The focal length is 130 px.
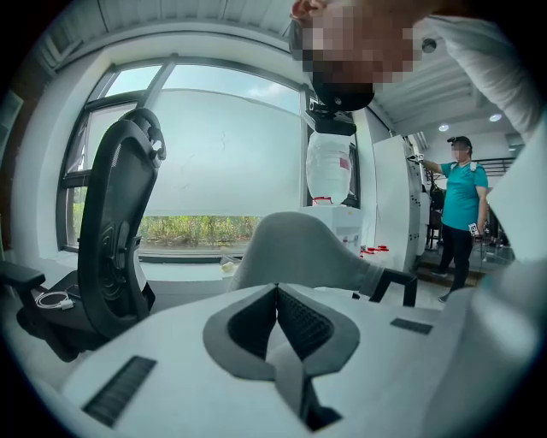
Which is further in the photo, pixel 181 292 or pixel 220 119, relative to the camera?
pixel 220 119

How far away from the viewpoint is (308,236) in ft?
1.340

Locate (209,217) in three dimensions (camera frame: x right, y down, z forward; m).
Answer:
(-0.553, -0.015, 1.056)

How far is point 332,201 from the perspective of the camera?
67.0cm

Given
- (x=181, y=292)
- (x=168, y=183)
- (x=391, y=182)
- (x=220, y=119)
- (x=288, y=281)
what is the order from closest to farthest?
1. (x=288, y=281)
2. (x=181, y=292)
3. (x=168, y=183)
4. (x=220, y=119)
5. (x=391, y=182)

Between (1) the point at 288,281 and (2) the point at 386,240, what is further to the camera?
(2) the point at 386,240

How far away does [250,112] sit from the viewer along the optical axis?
105.4 cm

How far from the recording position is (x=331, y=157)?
24.67 inches

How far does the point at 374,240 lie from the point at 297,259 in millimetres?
1590

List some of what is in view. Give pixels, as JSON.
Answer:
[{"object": "teal shirt", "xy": [462, 206]}]

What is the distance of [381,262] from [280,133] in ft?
5.711

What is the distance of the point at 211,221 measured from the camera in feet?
3.500

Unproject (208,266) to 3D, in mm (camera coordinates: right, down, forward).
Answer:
(-499, 361, 893)

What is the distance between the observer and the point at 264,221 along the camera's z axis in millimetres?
379

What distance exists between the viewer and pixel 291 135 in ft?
4.073

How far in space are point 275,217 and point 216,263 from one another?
84.6 cm

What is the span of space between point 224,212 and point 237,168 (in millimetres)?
394

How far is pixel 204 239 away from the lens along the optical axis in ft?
3.469
